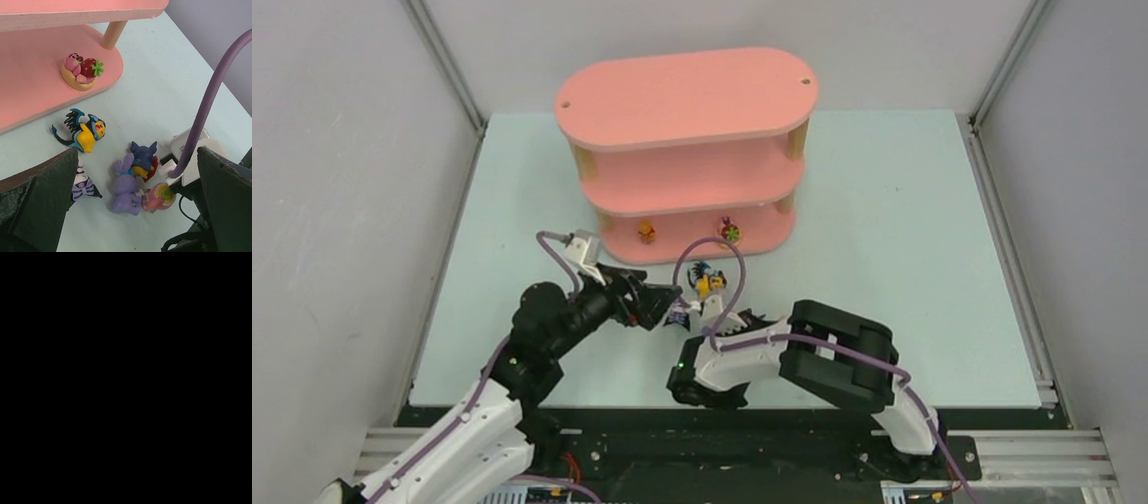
**Question:** Which of the black-eared striped toy near (82, 181) and the dark blue toy near (143, 153) is closer to the fingertips of the robot arm?
**Answer:** the black-eared striped toy

**Question:** which way to nudge the arm for the pink strawberry toy near (80, 71), left or right
**Answer:** left

**Question:** Left/right offset of the purple rabbit near (125, 185) with respect to the end effector?
**Answer:** 1.7 centimetres to the left

**Question:** Could you estimate how far the yellow-blue toy near (85, 132) is from the fingertips of the gripper?
**Answer:** ~17.9 centimetres

**Question:** How far does the TCP still need to travel forward to reach the level of the pink strawberry toy near (80, 71)?
**Answer:** ~19.6 centimetres

